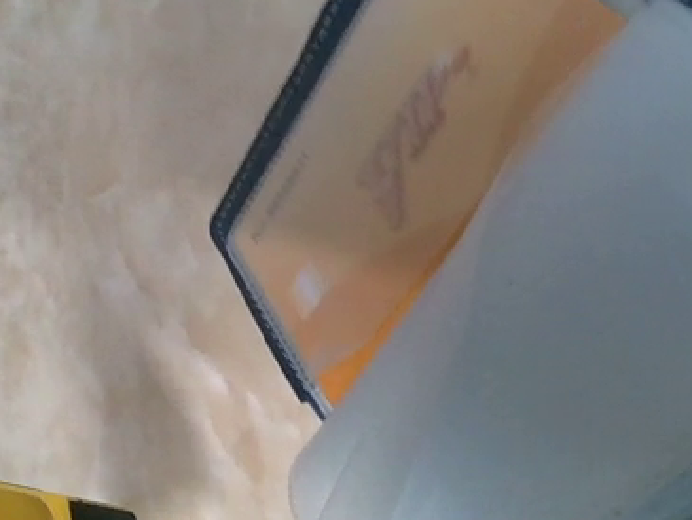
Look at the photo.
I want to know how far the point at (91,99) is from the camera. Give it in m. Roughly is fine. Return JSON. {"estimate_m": 0.25}
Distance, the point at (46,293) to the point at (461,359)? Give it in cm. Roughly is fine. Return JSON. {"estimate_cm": 20}
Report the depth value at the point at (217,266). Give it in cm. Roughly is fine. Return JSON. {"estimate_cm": 19}
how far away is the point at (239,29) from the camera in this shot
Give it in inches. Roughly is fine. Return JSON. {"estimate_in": 8}
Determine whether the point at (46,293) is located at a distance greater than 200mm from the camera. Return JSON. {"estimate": true}
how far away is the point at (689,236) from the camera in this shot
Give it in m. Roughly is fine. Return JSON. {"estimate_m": 0.09}
